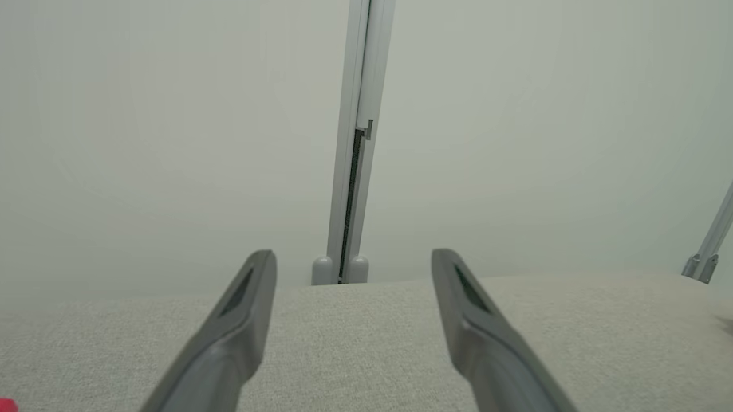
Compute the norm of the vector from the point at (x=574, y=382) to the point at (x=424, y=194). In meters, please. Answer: I'd say 0.484 m.
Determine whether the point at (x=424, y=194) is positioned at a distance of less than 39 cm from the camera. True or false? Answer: False.
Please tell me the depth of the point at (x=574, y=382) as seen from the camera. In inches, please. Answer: 11.8 in, roughly.
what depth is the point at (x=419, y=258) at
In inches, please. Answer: Roughly 31.7 in from the viewpoint.
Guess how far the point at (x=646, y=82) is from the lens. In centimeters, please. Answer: 80.4 cm from the camera.
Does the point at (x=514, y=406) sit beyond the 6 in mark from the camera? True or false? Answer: False.
